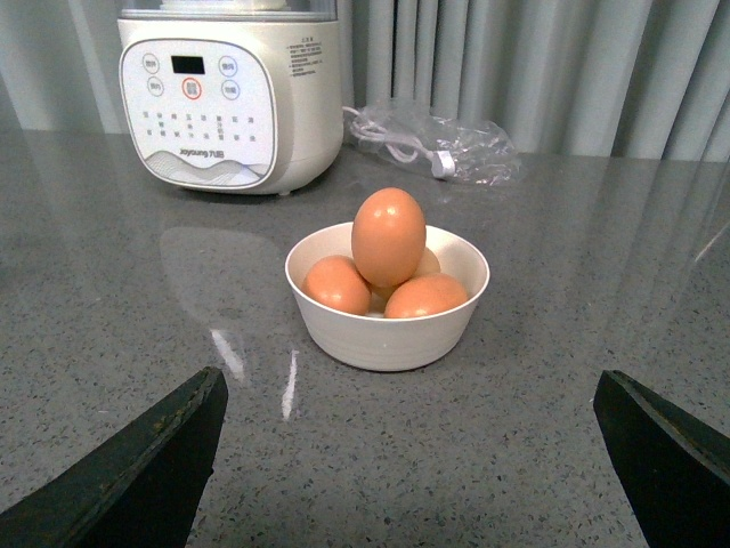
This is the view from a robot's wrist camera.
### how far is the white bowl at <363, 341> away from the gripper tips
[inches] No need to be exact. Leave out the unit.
5

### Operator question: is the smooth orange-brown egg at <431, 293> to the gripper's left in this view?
no

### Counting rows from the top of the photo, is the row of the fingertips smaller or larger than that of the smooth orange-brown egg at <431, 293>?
larger

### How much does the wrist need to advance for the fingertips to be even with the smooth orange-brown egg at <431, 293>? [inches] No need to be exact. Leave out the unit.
5

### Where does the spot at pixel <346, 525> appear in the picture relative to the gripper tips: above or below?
below

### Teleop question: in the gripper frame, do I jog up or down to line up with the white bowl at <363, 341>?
down

